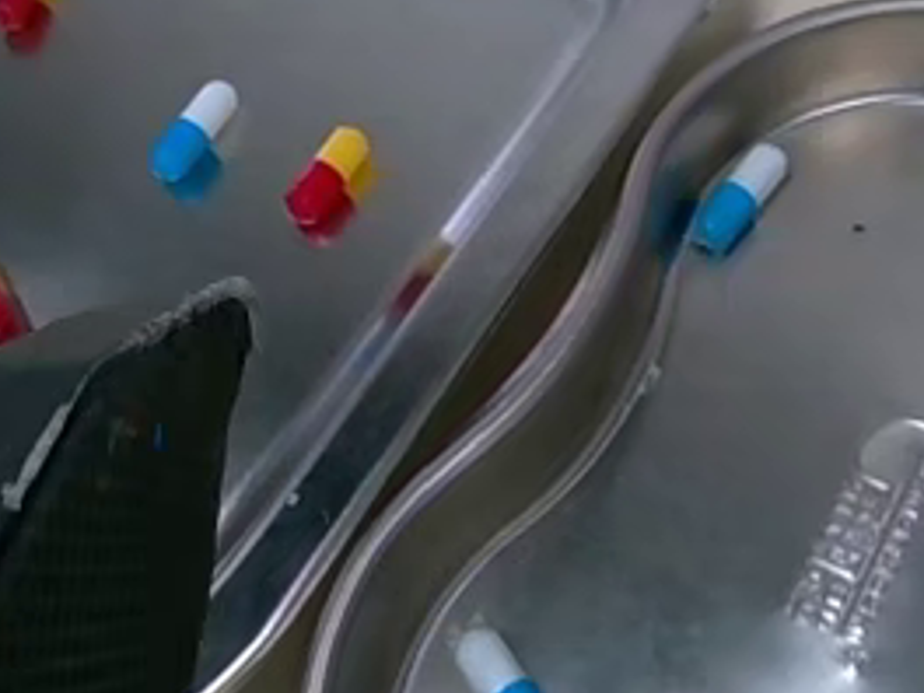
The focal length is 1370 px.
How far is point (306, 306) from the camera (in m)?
0.234
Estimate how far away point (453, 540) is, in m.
0.192
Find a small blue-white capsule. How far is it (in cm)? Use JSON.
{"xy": [729, 211], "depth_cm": 22.5}
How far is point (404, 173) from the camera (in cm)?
24.8
